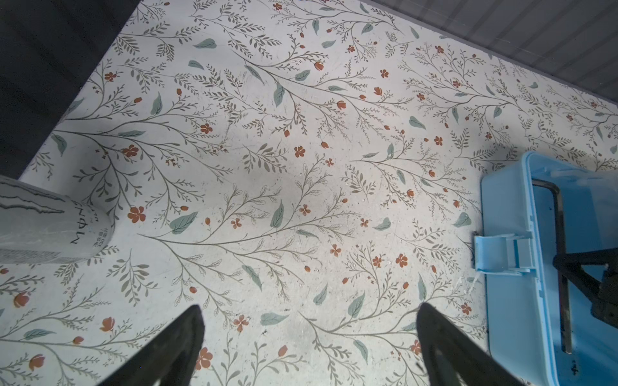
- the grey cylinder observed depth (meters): 0.17
